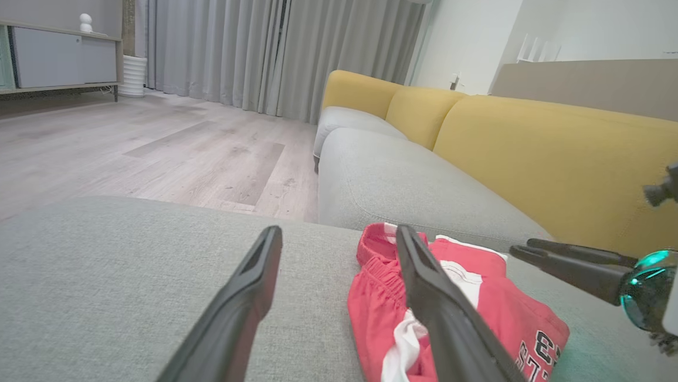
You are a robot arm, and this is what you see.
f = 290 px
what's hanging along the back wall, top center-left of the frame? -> Those are long grey curtains.
What is the depth value of the pale wood floor at pixel (108, 139)? -> 1.6 m
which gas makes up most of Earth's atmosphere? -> Nitrogen
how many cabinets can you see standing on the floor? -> There is one cabinet, partly in view.
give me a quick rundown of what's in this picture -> A robot gripper is over a grey seat with red and white clothing on it, with a yellow and grey sofa, wood floor, curtains and a low cabinet behind.
distance from camera to the spot at (361, 70)? -> 3.5 m
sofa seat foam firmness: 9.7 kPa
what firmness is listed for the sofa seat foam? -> The sofa seat foam firmness is listed as 9.7 kPa.
